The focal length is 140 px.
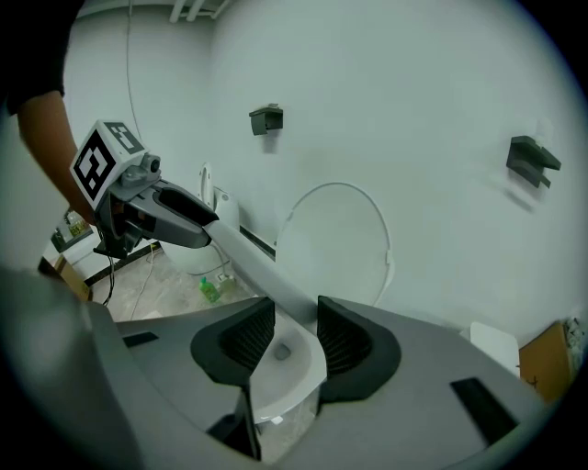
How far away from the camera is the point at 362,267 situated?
312mm

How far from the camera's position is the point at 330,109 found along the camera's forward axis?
450 millimetres

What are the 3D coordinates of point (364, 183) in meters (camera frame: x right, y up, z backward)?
(0.275, 0.199, -0.505)

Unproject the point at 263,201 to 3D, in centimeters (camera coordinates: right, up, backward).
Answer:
(-24.1, 23.6, -101.7)

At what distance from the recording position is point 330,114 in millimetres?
460

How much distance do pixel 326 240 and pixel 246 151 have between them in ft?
3.069

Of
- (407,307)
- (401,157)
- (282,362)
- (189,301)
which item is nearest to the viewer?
(401,157)

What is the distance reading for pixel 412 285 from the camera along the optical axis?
0.505 m

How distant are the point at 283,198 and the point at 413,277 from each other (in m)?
0.818

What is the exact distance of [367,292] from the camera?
1.021 ft

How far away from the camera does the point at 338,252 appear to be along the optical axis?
34.9cm

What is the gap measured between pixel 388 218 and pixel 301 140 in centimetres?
52.9

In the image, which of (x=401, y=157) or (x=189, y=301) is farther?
(x=189, y=301)

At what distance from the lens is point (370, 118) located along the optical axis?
0.379m

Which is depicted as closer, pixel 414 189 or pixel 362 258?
pixel 362 258

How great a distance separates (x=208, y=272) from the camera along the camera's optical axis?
99.1cm

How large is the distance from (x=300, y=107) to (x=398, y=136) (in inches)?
17.60

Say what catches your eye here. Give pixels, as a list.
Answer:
- bowl (284, 367)
